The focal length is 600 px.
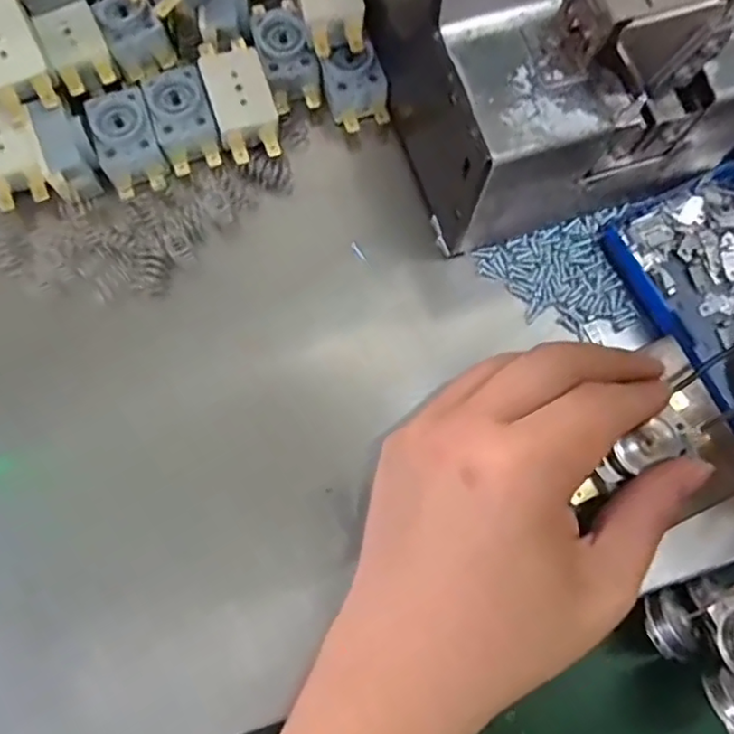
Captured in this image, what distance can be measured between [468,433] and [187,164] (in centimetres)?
18.4

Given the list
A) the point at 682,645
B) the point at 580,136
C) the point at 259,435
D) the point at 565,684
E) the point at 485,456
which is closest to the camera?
the point at 485,456

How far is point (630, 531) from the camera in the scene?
0.651 feet

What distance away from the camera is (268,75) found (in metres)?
0.275

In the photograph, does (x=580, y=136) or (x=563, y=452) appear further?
(x=580, y=136)

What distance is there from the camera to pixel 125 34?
0.897ft

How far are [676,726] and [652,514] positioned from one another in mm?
114

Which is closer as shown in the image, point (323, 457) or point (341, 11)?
point (341, 11)

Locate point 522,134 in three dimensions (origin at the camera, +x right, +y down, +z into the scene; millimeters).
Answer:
(51, -77, 199)

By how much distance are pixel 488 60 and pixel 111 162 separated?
0.165 m

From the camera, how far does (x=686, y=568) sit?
0.307 metres

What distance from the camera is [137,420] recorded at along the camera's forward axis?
39.4cm

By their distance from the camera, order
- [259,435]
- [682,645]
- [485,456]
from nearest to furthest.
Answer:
[485,456], [682,645], [259,435]

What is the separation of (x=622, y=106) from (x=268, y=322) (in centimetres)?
30.3

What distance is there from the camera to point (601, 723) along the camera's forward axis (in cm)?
25.2

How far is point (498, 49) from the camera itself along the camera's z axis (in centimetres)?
20.7

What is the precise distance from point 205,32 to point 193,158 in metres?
0.057

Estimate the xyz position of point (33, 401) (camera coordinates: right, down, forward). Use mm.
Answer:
(-192, 20, 348)

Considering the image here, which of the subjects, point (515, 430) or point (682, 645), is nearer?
point (515, 430)

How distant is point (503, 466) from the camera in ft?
0.560

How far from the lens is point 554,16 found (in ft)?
0.686

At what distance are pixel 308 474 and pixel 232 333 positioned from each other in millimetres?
121

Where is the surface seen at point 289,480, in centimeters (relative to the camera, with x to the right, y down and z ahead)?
(-5.8, 8.6, 45.5)
